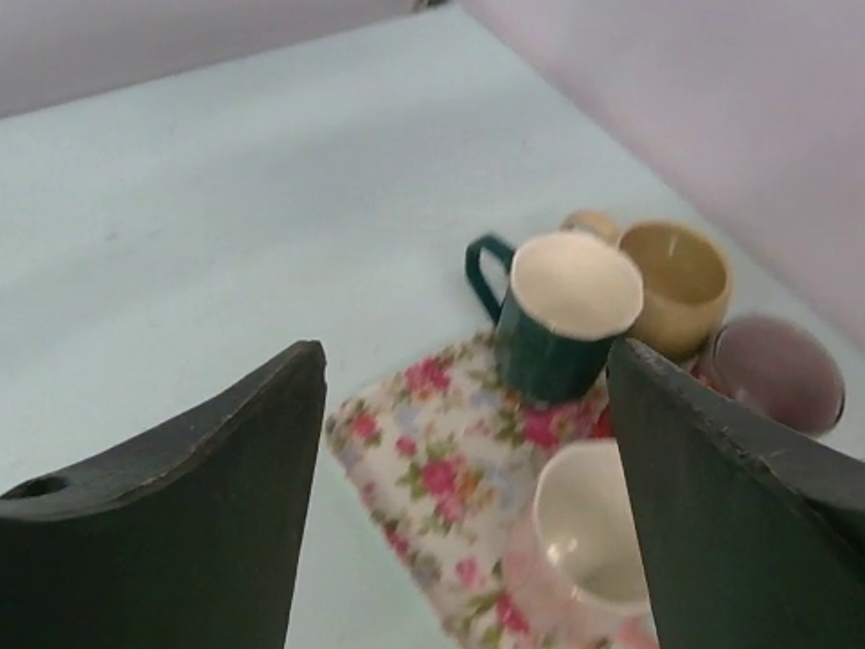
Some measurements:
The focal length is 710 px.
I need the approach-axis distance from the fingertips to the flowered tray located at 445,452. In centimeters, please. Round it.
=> 12 cm
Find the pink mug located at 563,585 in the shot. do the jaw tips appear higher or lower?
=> Higher
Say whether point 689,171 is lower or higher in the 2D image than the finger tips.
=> Higher
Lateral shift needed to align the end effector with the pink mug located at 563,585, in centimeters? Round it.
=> Right: 4 cm
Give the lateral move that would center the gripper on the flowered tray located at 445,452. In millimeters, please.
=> Left: 15 mm
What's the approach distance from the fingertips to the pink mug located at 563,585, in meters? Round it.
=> 0.01 m
